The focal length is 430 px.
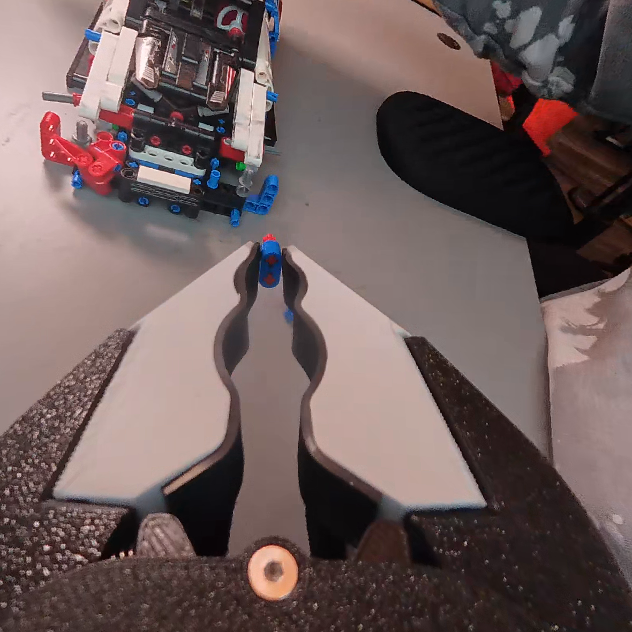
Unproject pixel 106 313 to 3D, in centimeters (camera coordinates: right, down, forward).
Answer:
(-9.0, -0.1, 17.6)

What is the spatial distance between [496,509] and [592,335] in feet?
0.854

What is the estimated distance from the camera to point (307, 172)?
0.943ft

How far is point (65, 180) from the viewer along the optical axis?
199 millimetres

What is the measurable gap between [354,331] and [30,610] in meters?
0.072

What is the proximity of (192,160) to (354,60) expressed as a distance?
0.905 feet

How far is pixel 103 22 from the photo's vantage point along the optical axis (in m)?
0.209

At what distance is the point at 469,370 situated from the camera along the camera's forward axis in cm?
25.6

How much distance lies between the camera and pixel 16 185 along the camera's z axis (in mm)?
187

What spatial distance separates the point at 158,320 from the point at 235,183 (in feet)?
0.578

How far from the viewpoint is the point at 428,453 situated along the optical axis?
0.242 ft

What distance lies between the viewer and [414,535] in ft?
0.210

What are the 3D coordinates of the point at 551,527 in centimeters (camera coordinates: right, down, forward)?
(3.2, 2.9, 6.6)

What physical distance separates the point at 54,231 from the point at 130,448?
15.7 centimetres

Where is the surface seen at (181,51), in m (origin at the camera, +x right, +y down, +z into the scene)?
(-0.071, -0.139, 0.213)

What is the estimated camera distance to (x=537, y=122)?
2.321 meters

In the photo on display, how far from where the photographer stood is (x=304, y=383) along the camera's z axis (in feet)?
0.666
